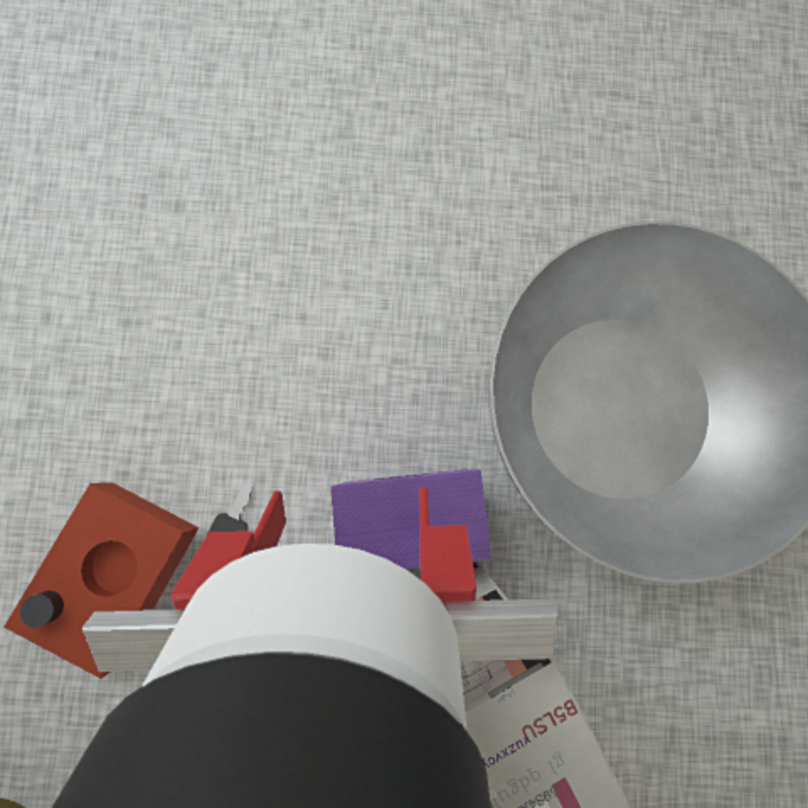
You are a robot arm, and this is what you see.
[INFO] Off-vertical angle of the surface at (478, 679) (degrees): 0
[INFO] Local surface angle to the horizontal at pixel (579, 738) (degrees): 1
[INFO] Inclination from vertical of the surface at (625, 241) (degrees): 14
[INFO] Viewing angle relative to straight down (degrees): 7
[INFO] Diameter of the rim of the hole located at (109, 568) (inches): 1.1
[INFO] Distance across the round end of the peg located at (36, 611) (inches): 0.6
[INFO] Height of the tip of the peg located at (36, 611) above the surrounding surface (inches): 0.3
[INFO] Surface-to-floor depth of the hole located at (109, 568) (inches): 0.4
